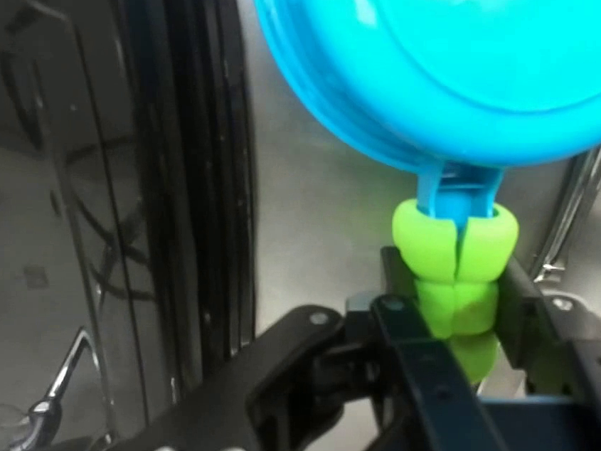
Q: Which is at less depth: pixel (185, 114) or the light-blue round bowl at (506, 46)?
A: The light-blue round bowl at (506, 46)
Q: Which is at less depth: pixel (535, 261) or the green handle at (488, 246)?
A: The green handle at (488, 246)
Q: Which is at less depth: pixel (559, 320) or pixel (312, 168)?
A: Pixel (559, 320)
Q: How far is pixel (594, 182) from where the picture was taken? I need it in centimeters.
A: ~20.3 cm
